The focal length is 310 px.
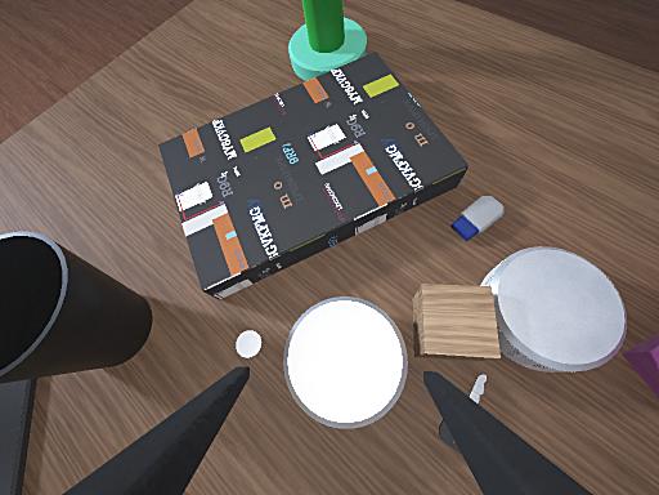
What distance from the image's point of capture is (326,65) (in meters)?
0.340

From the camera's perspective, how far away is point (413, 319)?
0.246m

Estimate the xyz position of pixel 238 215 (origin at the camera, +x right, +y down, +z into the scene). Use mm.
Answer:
(-77, -27, 266)

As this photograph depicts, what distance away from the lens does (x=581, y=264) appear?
0.217m

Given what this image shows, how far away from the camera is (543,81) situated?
1.068 feet

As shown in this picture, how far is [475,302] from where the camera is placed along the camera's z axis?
8.08 inches

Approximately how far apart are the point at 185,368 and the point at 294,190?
17.1 centimetres

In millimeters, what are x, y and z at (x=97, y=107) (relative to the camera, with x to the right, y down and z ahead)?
(-284, -170, 382)

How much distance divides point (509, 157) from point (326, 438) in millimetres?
289

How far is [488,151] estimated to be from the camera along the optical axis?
30.1cm

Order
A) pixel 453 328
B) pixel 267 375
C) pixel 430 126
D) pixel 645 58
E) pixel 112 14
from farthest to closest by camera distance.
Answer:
pixel 112 14 → pixel 645 58 → pixel 430 126 → pixel 267 375 → pixel 453 328

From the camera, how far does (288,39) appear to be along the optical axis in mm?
393

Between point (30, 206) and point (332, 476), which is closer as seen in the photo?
point (332, 476)

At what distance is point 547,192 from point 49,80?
7.658ft

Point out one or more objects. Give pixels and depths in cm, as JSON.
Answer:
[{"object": "block", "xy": [454, 322], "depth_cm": 20.2}, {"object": "cup", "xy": [79, 321], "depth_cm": 18.9}, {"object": "book", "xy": [304, 173], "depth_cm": 27.6}, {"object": "plug", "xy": [478, 217], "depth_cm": 26.4}, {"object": "coin", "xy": [249, 343], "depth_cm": 25.3}, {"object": "can", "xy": [345, 362], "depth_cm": 20.9}]

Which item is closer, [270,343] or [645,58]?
[270,343]

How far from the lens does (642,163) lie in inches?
10.99

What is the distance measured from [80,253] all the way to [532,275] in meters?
0.394
